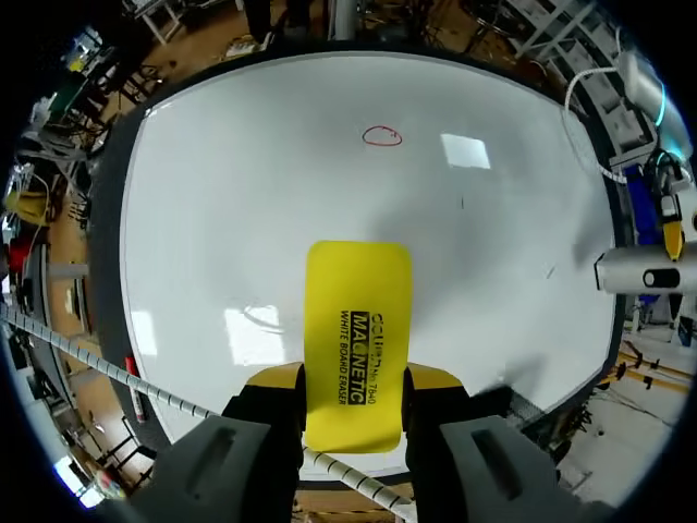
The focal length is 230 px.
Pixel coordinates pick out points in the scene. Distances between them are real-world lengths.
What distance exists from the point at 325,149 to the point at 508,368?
335 mm

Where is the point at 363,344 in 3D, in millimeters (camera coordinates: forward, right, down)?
(91, 4, 32)

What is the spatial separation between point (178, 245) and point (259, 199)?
0.11m

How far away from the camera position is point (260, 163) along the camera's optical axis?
0.685 ft

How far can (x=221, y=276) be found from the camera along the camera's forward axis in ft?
0.68

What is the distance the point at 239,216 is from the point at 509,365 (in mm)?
357

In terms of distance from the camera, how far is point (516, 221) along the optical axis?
0.22m

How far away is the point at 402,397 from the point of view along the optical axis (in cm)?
8.6

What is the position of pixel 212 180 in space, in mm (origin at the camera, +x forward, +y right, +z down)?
(206, -156, -95)

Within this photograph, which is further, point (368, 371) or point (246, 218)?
point (246, 218)

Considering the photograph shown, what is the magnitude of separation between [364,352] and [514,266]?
0.746 ft

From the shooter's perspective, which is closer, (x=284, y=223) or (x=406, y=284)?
(x=406, y=284)

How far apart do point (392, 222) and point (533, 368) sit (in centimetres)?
28.2

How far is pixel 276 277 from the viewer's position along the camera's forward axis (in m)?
0.21

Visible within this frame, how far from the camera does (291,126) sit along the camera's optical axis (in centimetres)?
21.1

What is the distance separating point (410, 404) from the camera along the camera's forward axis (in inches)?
2.86

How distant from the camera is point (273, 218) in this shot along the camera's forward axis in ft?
0.69

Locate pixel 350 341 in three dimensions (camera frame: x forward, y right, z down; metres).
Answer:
(0.091, -0.002, 0.031)

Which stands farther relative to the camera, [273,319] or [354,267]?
[273,319]

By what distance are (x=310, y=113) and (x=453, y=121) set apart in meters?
0.17

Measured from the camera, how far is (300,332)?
210 mm
